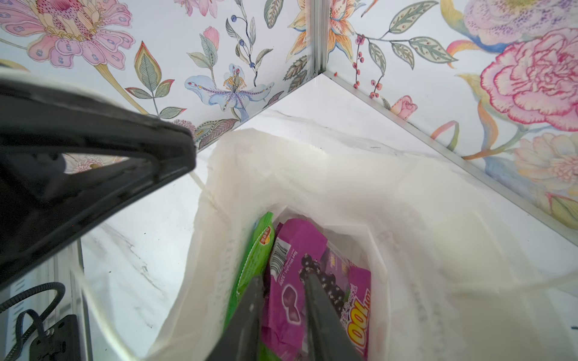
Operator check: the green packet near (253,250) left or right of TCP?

left

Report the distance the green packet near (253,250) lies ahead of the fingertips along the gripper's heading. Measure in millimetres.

100

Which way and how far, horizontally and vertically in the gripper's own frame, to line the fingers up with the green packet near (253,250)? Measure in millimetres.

33 to the left and 81 down

